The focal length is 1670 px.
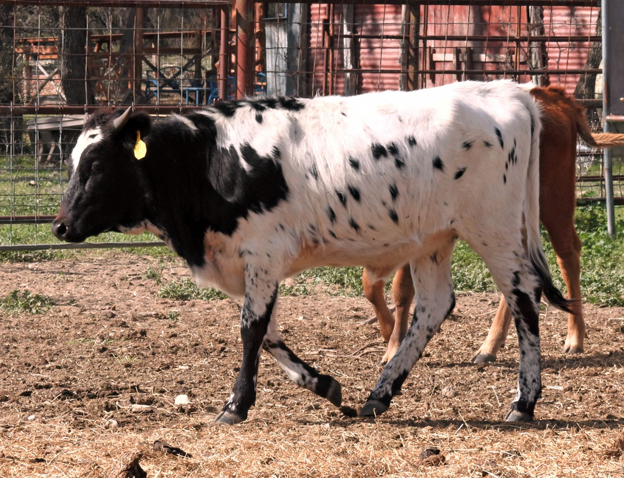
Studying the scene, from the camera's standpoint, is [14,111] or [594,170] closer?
[14,111]

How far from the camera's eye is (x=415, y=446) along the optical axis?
335 inches

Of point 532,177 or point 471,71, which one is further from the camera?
point 471,71

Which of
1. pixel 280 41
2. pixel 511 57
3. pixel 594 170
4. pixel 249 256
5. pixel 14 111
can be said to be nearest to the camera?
pixel 249 256

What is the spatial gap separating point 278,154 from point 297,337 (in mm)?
3956

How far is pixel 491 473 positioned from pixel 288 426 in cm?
200

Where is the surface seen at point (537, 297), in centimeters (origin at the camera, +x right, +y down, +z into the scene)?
(133, 35, 987)

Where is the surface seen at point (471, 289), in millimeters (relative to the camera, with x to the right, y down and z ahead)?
(1577, 493, 16469)

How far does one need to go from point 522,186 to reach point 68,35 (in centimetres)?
3164

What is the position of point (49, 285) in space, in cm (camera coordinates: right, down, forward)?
(-264, 47, 1680)

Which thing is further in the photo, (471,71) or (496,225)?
(471,71)

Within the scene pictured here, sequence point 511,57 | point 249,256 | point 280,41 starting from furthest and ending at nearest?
point 280,41 → point 511,57 → point 249,256

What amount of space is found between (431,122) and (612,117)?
9.17 m

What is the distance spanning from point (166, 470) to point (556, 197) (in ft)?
17.6

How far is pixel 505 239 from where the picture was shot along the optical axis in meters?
9.77

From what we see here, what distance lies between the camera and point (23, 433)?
9.07 meters

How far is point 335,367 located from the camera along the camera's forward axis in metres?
11.9

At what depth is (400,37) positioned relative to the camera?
20.2 metres

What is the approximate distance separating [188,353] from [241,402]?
3.10 metres

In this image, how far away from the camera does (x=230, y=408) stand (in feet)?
31.0

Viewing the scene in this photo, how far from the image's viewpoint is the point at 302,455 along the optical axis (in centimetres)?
819

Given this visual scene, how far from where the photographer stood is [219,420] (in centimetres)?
941

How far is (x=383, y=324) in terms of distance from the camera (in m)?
12.6
